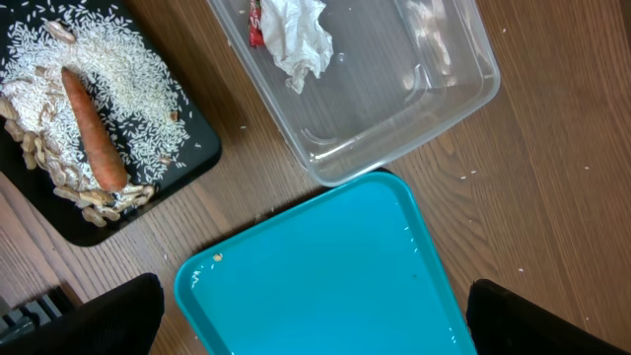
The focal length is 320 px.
How far to the side of the end effector does the carrot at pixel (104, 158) lie? Use inches.
Left: 8.2 in.
The black tray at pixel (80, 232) within 20 in of the fingers' ends? (Y/N)
Y.
How far does the TCP still need to travel forward to reach the level of the carrot? Use inches.
8.5 in.
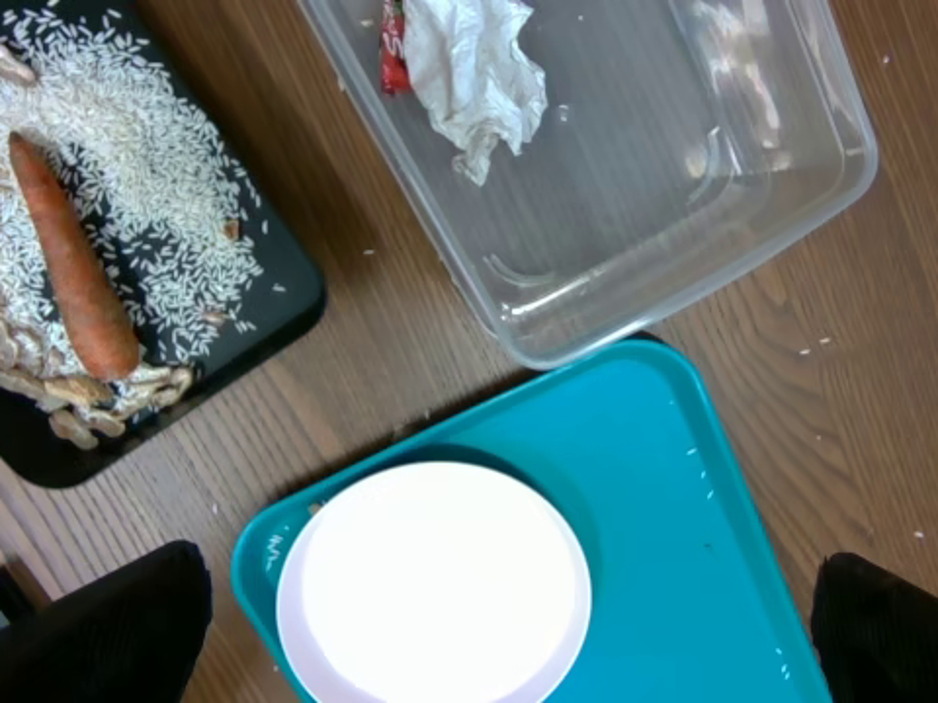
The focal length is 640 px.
How far to the side of the end effector does the red wrapper lie? Use inches.
Left: 2.3 in.
The black tray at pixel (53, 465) within 6 in of the fingers' ends? (Y/N)
N.
How far does the TCP still need to travel forward to reach the level of the red wrapper? Use inches.
10.9 in.
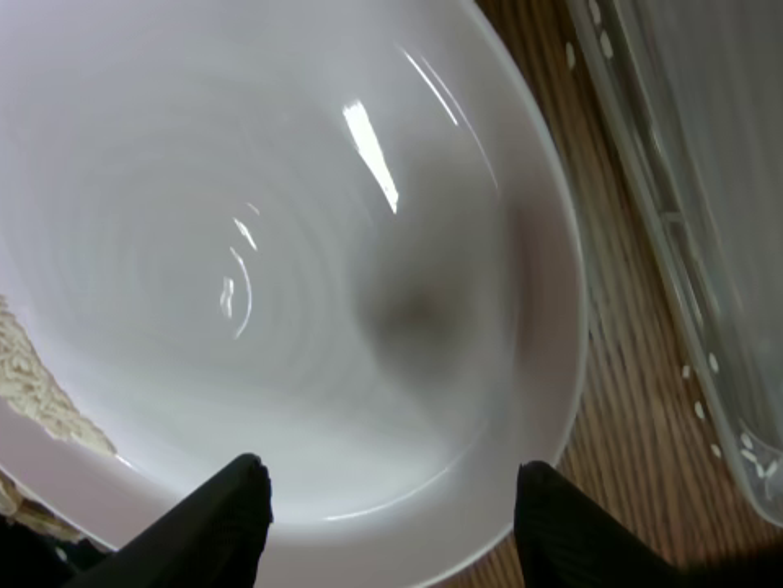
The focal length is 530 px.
How far to the side of the end effector does the large white plate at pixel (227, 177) lie? Use inches.
Left: 1.9 in.
How far does the TCP still need to travel forward to reach the level of the large white plate? Use inches.
3.1 in.
